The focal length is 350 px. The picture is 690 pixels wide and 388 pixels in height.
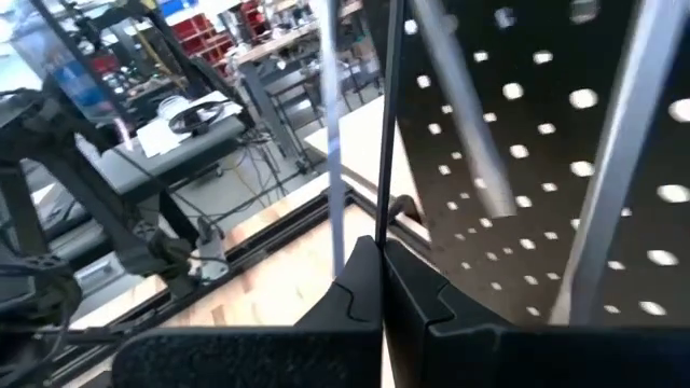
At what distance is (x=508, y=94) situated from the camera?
0.132 metres

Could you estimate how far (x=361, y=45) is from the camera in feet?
9.611

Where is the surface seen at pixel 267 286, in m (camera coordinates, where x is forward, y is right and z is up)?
(0.626, -0.150, -0.164)

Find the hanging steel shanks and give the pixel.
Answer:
[329, 129]

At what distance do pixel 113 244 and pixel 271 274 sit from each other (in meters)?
0.261

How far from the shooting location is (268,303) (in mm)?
589

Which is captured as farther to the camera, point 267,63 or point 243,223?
point 267,63

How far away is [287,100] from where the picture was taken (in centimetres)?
277.5

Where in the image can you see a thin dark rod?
(385,129)

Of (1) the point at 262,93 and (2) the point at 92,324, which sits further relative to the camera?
(1) the point at 262,93

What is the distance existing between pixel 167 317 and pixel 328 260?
1.067 ft

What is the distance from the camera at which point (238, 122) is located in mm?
970

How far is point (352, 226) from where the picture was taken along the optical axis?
685 mm

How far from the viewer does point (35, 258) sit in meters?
0.392

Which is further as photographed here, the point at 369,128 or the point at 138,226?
the point at 369,128

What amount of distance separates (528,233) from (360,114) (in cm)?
110.8

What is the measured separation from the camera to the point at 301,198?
0.834 metres

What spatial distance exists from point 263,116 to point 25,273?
247.6 centimetres

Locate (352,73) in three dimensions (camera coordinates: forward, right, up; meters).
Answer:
(2.981, 0.009, 1.042)
